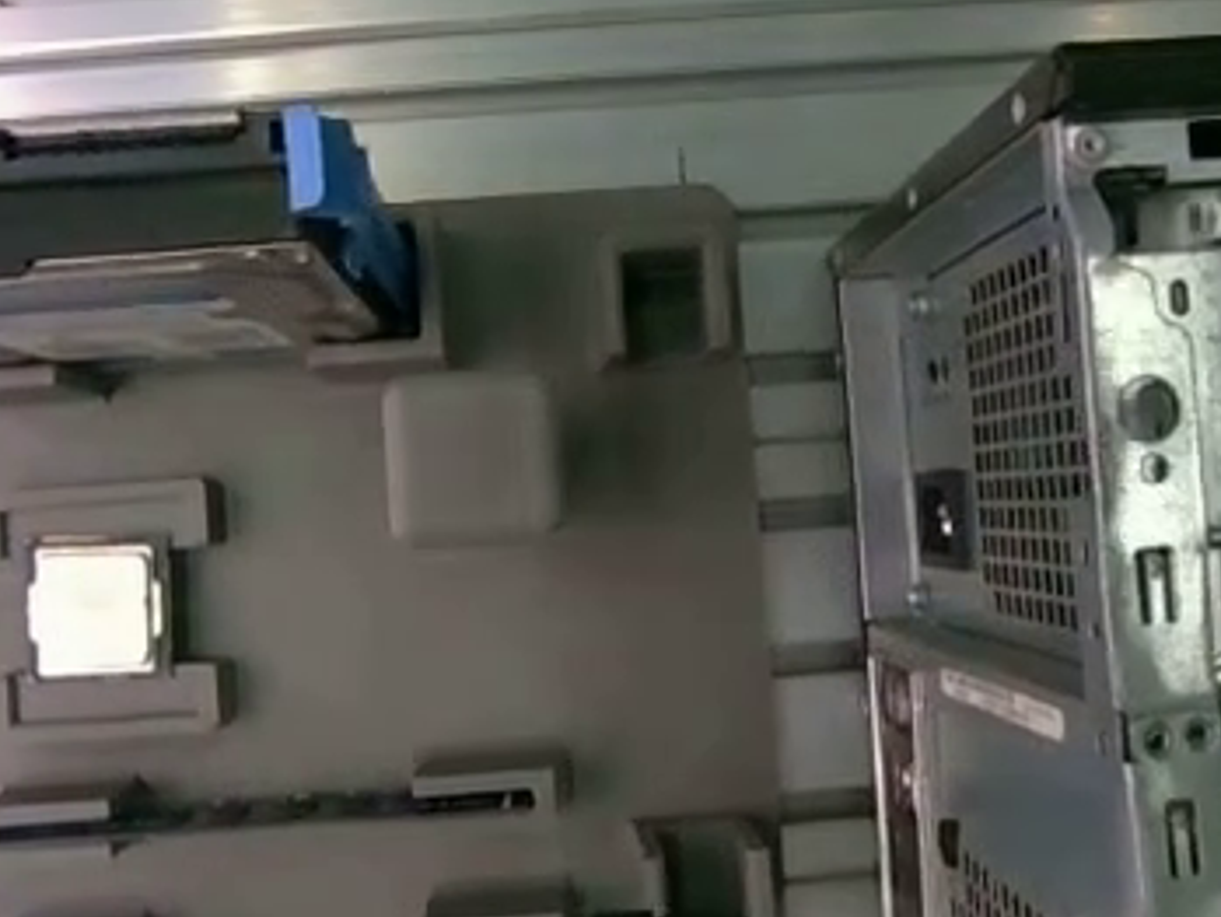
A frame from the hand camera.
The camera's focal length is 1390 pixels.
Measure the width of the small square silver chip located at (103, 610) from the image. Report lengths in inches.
About 1.4 in.
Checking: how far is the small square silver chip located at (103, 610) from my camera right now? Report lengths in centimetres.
Roughly 35.4 cm.
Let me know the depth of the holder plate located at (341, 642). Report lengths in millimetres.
It's 367 mm away.
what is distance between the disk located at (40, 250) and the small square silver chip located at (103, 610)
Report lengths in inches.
Roughly 6.1 in.
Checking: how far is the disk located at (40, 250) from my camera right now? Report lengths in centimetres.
Around 22.3 cm.
